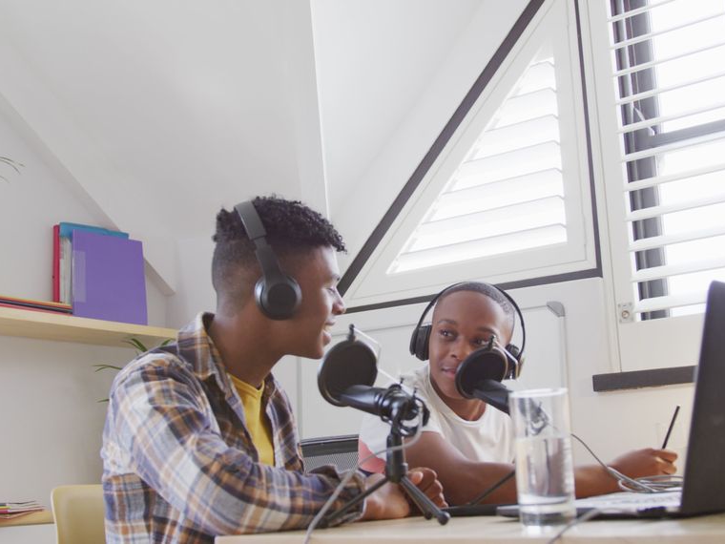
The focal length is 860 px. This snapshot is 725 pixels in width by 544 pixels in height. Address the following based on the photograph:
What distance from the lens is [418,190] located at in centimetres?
310

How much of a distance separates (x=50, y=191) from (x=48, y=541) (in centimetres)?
129

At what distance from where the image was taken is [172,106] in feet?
10.4

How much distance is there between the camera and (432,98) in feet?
10.3

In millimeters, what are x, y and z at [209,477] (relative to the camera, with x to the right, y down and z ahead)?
(-176, 237, 1001)

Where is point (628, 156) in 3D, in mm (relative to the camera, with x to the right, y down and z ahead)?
(832, -363, 2654)

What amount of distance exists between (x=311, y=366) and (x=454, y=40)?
1.29 m

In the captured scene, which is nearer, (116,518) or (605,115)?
(116,518)

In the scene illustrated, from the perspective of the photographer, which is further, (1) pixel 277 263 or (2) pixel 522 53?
(2) pixel 522 53

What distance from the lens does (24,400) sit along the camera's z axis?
9.71 feet

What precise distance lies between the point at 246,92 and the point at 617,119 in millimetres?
1277

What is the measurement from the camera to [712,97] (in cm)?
270

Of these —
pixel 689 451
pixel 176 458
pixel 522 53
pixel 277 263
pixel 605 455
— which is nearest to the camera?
pixel 689 451

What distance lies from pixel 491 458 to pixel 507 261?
110cm

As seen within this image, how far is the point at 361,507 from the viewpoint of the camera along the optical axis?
1027mm

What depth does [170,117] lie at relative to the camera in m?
3.21

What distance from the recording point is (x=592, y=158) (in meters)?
2.73

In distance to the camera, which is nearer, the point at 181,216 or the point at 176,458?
the point at 176,458

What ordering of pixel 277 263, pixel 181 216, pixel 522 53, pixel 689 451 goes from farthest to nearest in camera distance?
pixel 181 216 > pixel 522 53 > pixel 277 263 > pixel 689 451

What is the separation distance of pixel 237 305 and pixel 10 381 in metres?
1.77

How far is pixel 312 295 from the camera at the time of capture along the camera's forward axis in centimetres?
148

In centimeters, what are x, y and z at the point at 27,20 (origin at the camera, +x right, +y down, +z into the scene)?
(-115, -86, 300)

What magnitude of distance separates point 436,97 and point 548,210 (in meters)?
0.64
